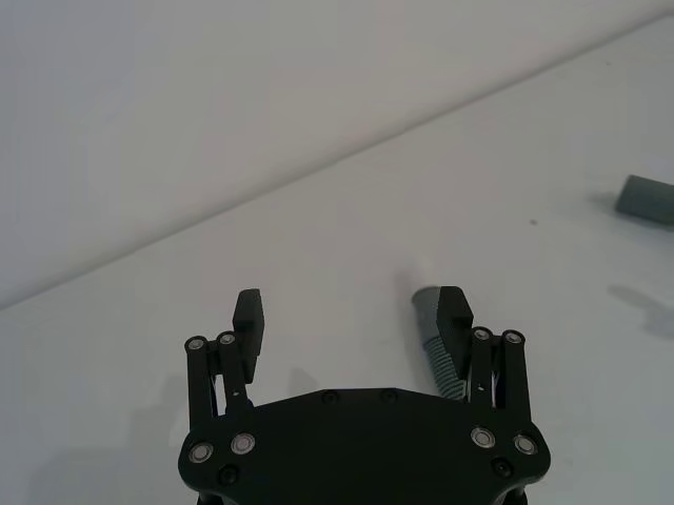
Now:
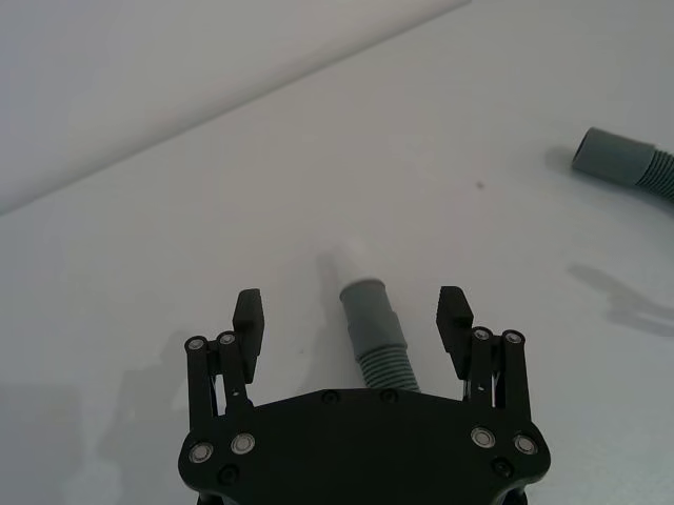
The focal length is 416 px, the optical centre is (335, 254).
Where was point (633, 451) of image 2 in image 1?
out of view
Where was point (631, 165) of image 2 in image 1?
[669, 206]
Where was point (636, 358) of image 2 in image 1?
out of view
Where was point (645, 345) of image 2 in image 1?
out of view
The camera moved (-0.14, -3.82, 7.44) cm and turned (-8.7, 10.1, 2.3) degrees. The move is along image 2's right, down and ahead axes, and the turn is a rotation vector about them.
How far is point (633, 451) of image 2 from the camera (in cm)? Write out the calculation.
Same point in image 1: out of view, so can't triangulate
Depth ≈ 20.3 cm
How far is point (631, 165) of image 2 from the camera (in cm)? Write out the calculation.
Same point in image 1: (669, 206)
Lens distortion: small
Corrected for the turn = (669, 206) rotated by (8.7, -10.1, -2.3) degrees = (567, 138)
Parallax in x = 567 − 631 = -64 px
Pixels from centre = 567 − 335 = 232 px
Depth = (focal length × move right − pixels from centre × move ahead) ÷ parallax = (416 × (-0.14) − 232 × 7.44) ÷ (-64) = (-58.24 − 1726.08) ÷ (-64) = -1784.32 ÷ (-64) = 27.9 cm
